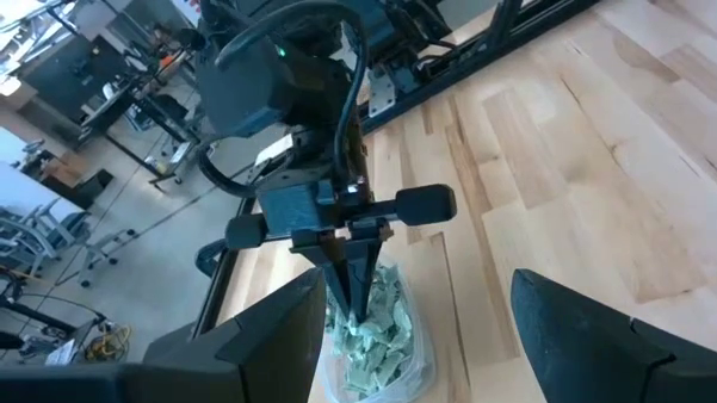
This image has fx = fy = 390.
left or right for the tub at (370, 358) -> Left
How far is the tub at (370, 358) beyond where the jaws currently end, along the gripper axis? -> 0.143 meters
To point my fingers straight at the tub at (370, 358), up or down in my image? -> Down
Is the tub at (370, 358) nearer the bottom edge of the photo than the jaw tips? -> Yes
